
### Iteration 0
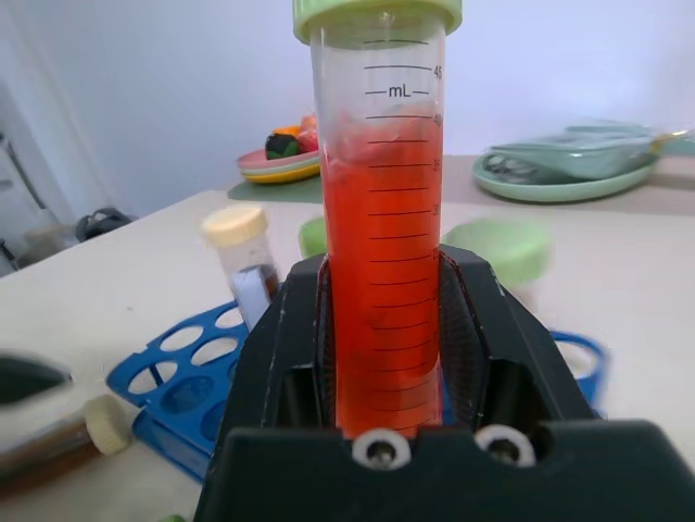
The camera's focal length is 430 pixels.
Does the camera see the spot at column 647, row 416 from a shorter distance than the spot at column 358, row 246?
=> No.
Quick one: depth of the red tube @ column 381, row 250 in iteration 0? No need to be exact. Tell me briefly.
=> Looks like 87mm.

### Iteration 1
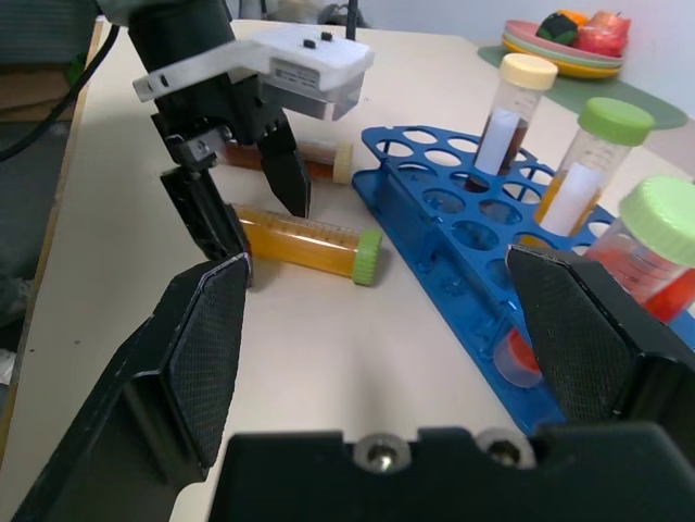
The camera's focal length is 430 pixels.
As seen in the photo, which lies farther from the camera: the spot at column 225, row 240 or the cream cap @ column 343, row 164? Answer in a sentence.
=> That would be the cream cap @ column 343, row 164.
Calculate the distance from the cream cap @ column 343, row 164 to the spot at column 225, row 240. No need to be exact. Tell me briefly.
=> 140mm
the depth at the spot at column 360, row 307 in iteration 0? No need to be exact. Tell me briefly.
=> About 92mm.
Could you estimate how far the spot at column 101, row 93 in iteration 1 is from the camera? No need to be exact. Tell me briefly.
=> Looks like 405mm.
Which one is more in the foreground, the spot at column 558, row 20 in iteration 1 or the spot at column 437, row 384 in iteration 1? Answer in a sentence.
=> That would be the spot at column 437, row 384 in iteration 1.
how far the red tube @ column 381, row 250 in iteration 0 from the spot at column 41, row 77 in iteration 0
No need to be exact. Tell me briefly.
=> ~1466mm
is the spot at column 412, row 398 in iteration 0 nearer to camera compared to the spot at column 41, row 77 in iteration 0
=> Yes.
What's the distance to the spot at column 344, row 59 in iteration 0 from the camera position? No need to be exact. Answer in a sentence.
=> The spot at column 344, row 59 in iteration 0 sits about 79mm away.
